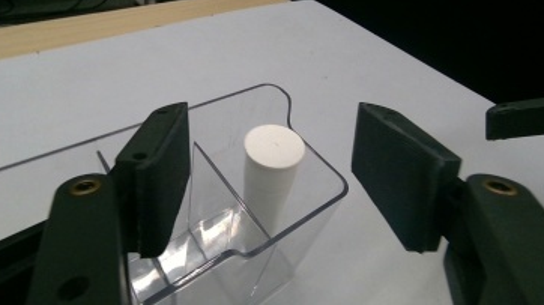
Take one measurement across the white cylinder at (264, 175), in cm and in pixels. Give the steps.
True size ≈ 2.3 cm
Opposite edges: (246, 168), (290, 185)
Size in pixels = √((290 - 246)² + (185 - 168)²) = 47 px
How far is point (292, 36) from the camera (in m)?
0.417
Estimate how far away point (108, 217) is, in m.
0.061
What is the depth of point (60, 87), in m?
0.278
